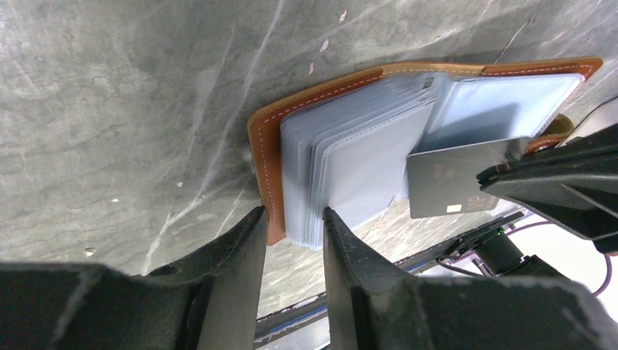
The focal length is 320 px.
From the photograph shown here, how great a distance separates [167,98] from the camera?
0.09m

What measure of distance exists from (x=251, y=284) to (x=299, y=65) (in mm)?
74

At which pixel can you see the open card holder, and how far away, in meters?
(264, 138), 0.120 meters

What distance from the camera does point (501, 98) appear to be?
0.14 m

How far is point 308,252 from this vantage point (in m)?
0.25

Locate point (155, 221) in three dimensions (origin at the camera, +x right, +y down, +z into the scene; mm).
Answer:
(-65, 19, 134)

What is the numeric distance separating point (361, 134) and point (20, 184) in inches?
4.29

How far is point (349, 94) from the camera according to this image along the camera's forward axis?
0.399ft

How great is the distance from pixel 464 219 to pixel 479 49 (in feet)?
1.05

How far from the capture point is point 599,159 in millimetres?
151

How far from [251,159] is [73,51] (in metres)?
0.07

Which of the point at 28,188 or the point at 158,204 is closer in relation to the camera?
the point at 28,188

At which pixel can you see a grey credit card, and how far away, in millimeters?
(448, 182), 180 millimeters

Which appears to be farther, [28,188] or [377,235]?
[377,235]

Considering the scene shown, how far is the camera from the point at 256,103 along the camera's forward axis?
0.363 feet

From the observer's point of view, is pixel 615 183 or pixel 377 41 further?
pixel 615 183

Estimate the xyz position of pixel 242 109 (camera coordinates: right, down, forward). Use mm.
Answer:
(-23, -23, 110)

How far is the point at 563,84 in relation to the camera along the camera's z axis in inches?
5.47

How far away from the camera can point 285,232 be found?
0.18 m
